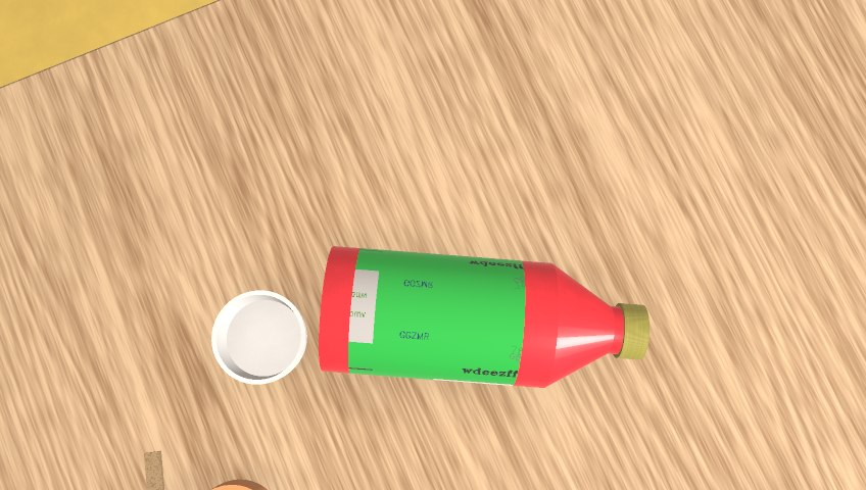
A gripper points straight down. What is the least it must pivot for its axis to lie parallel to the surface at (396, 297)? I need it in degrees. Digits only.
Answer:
80
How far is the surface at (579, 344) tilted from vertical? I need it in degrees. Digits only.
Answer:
51
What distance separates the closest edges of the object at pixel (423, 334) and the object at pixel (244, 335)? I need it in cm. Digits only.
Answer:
1.3
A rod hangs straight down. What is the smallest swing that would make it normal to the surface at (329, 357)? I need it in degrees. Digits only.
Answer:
52
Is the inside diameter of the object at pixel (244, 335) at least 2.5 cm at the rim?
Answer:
yes
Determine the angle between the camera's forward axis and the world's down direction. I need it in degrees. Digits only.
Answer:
9
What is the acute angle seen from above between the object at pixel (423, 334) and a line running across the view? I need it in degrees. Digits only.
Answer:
4
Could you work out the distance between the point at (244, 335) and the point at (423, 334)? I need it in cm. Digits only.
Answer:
12.1
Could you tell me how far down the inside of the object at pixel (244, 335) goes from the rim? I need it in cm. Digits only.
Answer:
1.7
